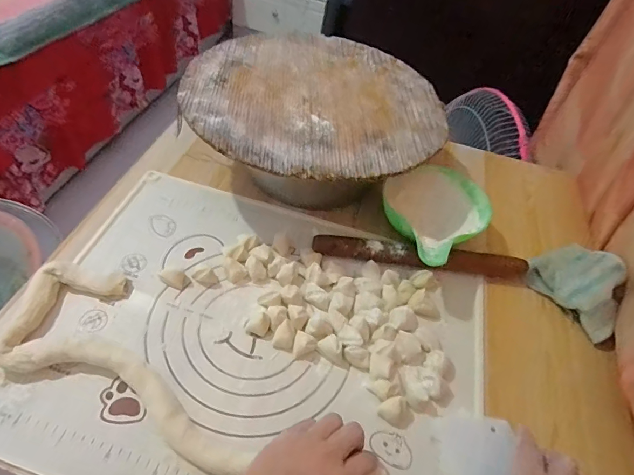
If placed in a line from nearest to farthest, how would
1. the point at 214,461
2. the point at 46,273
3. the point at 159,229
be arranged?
the point at 214,461
the point at 46,273
the point at 159,229

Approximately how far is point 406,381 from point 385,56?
51.4 cm

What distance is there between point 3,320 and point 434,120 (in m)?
0.585

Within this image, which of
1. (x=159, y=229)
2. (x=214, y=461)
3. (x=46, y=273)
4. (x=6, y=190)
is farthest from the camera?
(x=6, y=190)

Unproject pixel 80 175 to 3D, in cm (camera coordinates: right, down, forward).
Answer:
(-76.1, -20.0, 126.3)

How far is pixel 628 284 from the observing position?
0.545 m

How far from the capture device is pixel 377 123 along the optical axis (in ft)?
1.807

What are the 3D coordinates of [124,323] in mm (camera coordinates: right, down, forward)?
(-218, 97, 441)

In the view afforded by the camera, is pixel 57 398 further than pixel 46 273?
No

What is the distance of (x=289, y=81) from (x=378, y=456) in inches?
18.98

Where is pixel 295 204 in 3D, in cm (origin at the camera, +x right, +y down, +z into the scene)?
(-3.2, -4.8, 59.9)

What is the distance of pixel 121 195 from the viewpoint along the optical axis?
0.578m

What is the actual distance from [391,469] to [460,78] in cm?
92.2

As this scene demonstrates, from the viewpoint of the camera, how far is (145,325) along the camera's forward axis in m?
0.445

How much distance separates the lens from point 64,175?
120.2 cm

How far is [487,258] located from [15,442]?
0.577 meters

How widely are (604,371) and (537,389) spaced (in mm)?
91

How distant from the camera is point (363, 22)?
1.053 meters

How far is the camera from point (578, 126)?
77.7 centimetres

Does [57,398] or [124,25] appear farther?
[124,25]

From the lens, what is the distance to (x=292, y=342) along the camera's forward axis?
1.489ft

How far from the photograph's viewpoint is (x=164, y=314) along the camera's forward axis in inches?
17.98

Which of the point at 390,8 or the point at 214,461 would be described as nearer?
the point at 214,461
